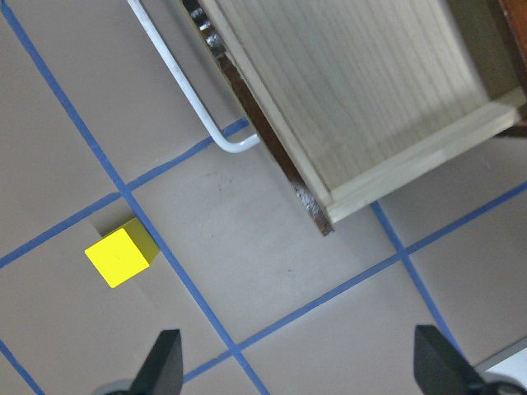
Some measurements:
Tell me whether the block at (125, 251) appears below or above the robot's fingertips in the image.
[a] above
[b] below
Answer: a
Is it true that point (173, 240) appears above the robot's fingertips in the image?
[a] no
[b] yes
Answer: b
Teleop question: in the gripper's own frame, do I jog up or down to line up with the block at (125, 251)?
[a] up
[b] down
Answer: b
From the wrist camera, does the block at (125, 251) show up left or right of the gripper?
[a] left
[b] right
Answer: a
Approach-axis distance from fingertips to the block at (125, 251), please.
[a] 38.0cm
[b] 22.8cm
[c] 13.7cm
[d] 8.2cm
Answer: b
